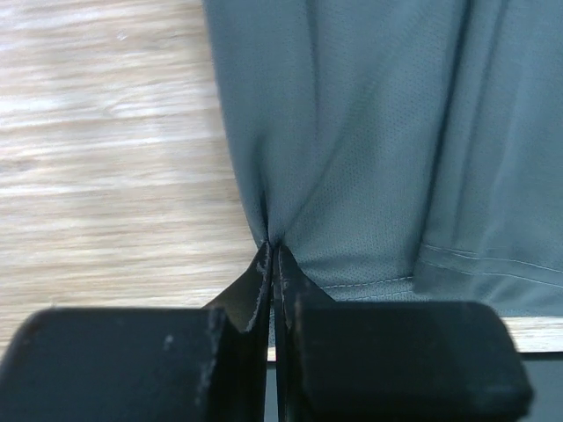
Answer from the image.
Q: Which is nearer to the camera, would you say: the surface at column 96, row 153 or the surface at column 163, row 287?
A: surface at column 96, row 153
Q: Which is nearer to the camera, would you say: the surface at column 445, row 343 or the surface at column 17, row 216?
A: surface at column 445, row 343
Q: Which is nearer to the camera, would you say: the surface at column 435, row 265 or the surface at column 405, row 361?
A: surface at column 405, row 361
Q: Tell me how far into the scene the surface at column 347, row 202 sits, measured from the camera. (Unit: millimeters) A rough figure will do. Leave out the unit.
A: 140
